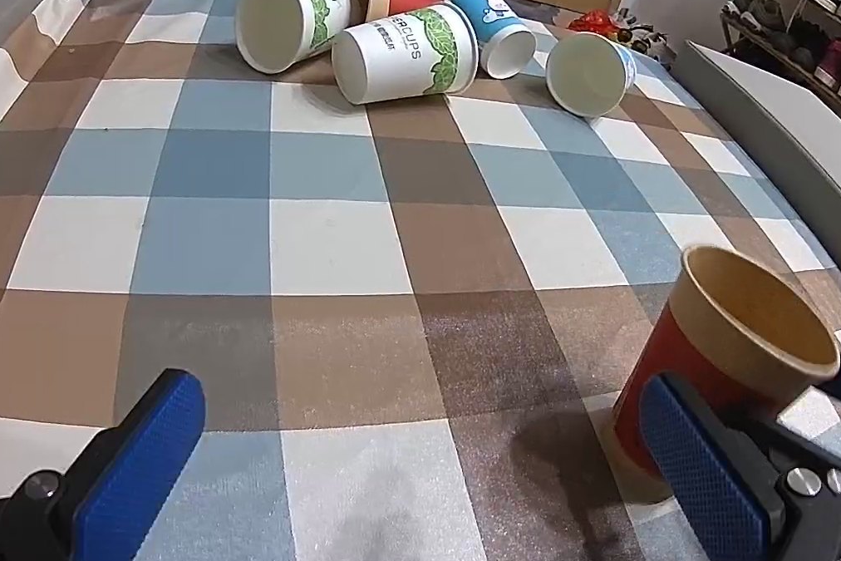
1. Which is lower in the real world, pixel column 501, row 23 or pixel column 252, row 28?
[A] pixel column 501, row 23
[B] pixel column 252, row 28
[B] pixel column 252, row 28
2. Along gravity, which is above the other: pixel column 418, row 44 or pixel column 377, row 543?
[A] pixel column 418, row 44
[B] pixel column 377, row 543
[A] pixel column 418, row 44
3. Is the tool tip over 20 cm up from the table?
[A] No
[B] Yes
[A] No
